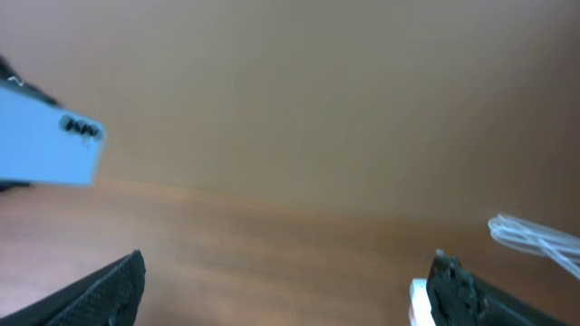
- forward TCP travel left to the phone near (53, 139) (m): 0.171
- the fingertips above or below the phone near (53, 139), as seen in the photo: below
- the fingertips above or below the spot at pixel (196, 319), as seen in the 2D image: above
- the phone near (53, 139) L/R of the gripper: left
